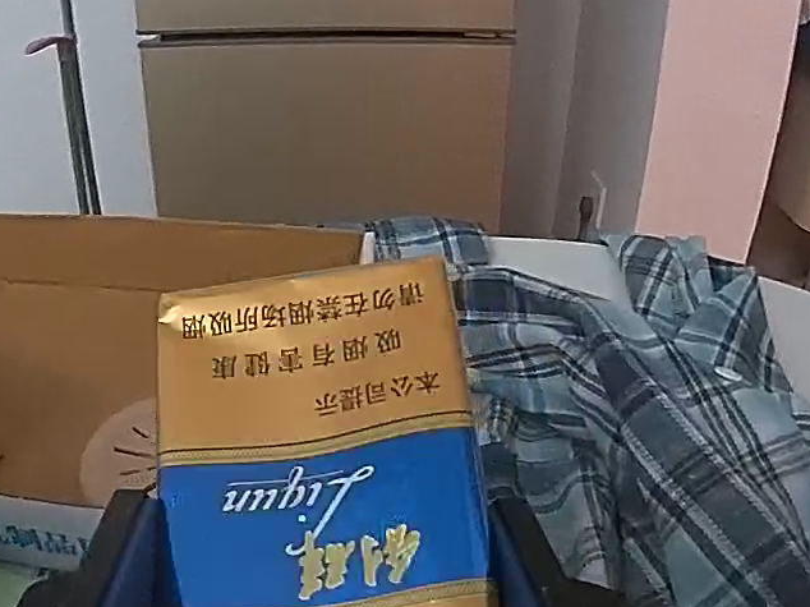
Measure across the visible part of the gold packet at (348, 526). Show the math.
True span ~ 4.7 cm
Edges: (171, 544), (487, 513)
Span in the image = sqrt((487 - 171)**2 + (544 - 513)**2) = 318 px
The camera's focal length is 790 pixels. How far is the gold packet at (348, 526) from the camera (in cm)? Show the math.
Distance = focal length * true span / span in the image = 790 * 4.7 / 318 = 11.7 cm
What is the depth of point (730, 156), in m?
1.147
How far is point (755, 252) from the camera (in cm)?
162.1
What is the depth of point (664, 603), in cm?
21.8
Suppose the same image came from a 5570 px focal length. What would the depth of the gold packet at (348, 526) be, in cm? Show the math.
Distance = focal length * true span / span in the image = 5570 * 4.7 / 318 = 82.3 cm
